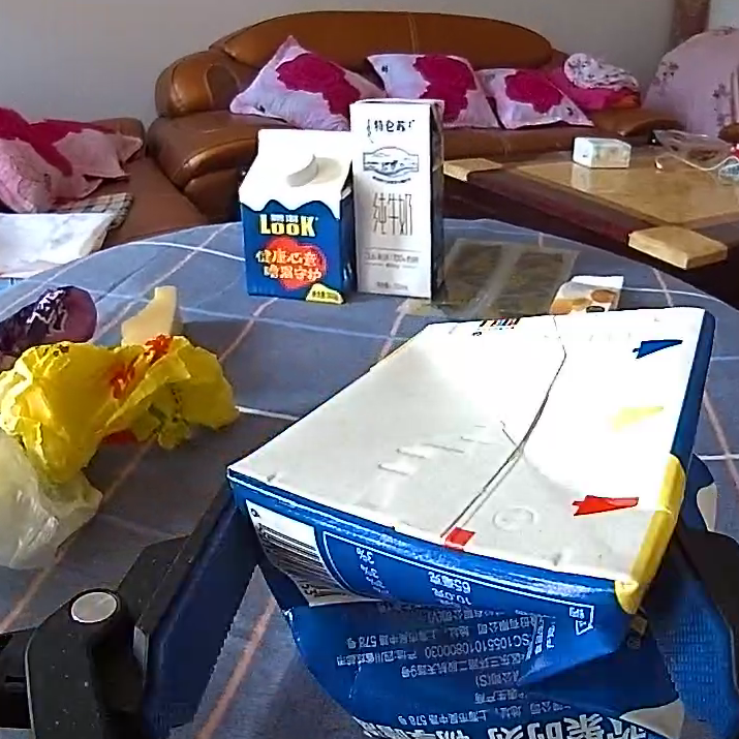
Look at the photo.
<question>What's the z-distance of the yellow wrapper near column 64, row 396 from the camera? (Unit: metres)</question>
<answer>0.212</answer>
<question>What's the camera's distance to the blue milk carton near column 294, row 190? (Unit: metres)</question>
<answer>0.390</answer>
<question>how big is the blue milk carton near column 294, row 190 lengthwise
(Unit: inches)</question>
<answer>4.3</answer>
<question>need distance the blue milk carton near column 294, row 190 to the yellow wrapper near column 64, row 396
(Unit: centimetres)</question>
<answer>21.5</answer>
